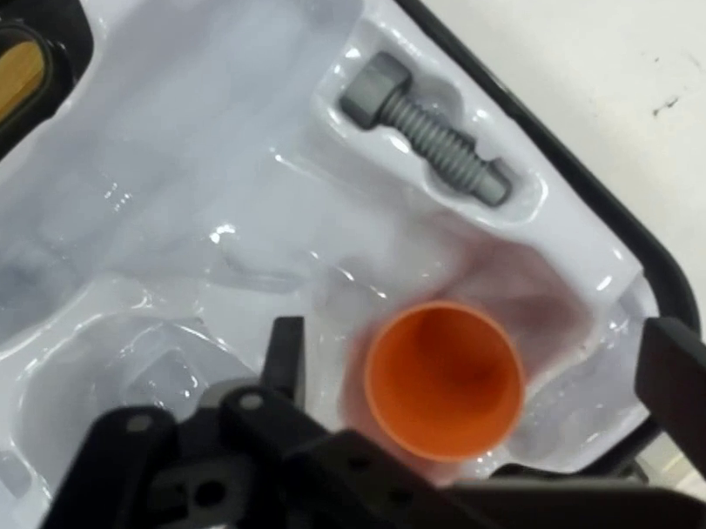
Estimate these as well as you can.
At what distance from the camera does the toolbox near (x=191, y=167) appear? Approximately 8.4 inches
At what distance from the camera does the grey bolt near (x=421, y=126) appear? Approximately 7.0 inches
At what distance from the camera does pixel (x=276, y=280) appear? Approximately 8.1 inches
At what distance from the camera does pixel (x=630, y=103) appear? Approximately 9.0 inches
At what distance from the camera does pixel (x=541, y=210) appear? Approximately 6.8 inches
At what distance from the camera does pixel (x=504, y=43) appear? Approximately 9.0 inches
